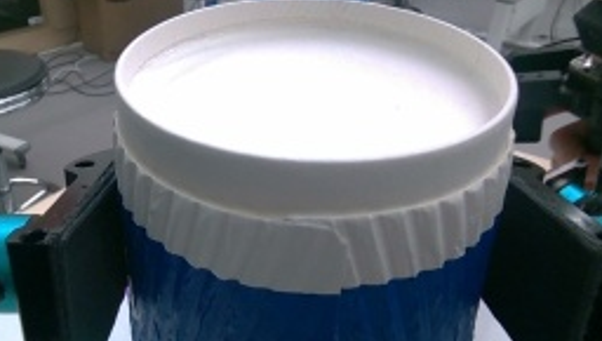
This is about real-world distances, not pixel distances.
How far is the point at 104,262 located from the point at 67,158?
1855 mm

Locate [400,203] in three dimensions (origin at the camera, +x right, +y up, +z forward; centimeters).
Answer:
(1.2, -0.4, 6.4)

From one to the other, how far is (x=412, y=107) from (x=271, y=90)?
2.1cm

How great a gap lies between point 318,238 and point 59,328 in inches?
1.60

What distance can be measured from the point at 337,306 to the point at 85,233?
1.53 inches

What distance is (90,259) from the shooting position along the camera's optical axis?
7.6cm

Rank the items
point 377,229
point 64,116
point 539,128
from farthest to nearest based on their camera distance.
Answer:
point 64,116 > point 539,128 > point 377,229

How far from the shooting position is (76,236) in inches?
2.82

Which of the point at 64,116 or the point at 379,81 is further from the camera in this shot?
the point at 64,116

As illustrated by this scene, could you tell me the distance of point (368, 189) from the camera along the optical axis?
6.2cm

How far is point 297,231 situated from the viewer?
6.2cm

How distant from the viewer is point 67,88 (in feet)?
7.450

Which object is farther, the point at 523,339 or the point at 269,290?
the point at 523,339

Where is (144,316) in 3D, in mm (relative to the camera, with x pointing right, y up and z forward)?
(-26, -24, 81)

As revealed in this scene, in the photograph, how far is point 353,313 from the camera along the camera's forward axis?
0.067m

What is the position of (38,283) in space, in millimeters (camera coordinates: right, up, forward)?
(-37, -16, 69)

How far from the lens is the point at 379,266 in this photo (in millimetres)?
65

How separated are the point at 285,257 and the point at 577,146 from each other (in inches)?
11.50

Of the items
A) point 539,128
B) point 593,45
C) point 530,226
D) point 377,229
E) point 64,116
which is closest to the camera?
point 377,229

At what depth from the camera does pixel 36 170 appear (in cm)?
167.3

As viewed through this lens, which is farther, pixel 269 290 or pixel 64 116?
pixel 64 116

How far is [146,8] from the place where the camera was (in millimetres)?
2606

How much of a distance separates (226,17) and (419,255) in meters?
0.057
